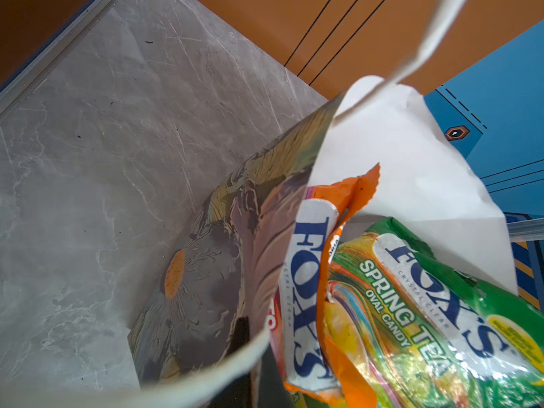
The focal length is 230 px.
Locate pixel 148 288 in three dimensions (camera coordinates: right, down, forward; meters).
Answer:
(-0.156, 0.100, 0.275)

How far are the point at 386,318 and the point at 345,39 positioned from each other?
1.586ft

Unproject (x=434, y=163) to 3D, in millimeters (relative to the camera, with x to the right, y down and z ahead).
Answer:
(112, -27, 171)

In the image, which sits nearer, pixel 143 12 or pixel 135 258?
pixel 135 258

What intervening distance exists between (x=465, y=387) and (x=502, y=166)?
706mm

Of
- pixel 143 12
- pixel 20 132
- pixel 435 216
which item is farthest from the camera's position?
pixel 143 12

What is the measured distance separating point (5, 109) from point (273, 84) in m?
0.416

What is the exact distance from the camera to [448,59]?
45.1 centimetres

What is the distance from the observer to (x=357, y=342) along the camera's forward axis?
161 millimetres

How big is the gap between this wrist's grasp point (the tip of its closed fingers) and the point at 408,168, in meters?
0.144

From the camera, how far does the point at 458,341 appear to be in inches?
6.02

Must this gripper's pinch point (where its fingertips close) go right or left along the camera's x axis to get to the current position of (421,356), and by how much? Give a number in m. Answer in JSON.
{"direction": "right", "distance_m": 0.102}

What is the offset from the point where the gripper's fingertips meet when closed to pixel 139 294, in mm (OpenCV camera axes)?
(-155, 55, 173)

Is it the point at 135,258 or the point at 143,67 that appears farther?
the point at 143,67

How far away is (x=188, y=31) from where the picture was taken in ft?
1.322

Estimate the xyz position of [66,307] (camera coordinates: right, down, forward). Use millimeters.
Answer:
(-226, 107, 231)

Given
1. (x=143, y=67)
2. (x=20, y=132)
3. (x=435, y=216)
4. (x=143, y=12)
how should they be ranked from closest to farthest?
(x=435, y=216), (x=20, y=132), (x=143, y=67), (x=143, y=12)

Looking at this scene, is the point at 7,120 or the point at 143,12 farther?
the point at 143,12

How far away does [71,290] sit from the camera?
0.237 meters

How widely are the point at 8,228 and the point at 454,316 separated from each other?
408mm

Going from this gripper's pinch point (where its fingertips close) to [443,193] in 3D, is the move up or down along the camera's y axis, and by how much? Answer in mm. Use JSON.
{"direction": "up", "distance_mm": 56}

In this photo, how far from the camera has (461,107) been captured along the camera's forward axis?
53.1 centimetres

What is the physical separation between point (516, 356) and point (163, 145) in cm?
39.1

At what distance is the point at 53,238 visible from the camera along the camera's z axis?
23.9cm

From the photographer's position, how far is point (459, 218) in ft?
0.648

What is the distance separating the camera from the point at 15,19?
25.0 centimetres

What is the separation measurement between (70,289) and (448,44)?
671 mm
